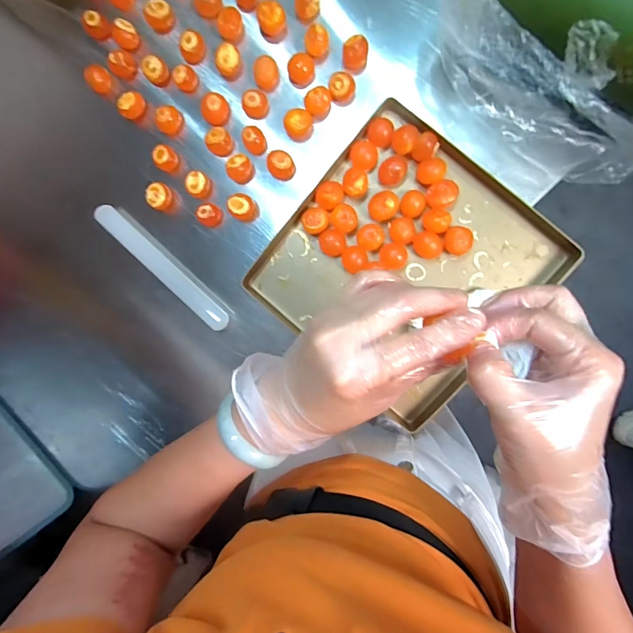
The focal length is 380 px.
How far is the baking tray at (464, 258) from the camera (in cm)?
45.1
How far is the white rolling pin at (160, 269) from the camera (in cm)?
49.2
